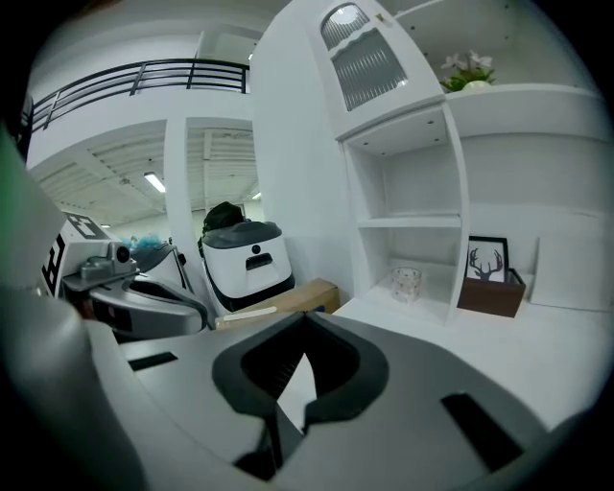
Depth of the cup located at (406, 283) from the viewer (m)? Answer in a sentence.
The z-distance from the camera to the cup located at (406, 283) is 0.356 m.
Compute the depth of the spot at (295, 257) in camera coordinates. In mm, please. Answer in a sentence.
In this image, the depth of the spot at (295, 257) is roughly 1203 mm.
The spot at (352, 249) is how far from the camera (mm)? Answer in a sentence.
In this image, the depth of the spot at (352, 249) is roughly 438 mm.
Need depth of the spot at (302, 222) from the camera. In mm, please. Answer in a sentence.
Measured from the camera, the spot at (302, 222) is 1020 mm away.
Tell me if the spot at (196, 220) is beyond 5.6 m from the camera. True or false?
False.
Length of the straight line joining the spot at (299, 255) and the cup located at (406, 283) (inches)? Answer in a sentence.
The direct distance between the spot at (299, 255) and the cup located at (406, 283) works out to 34.1 in.
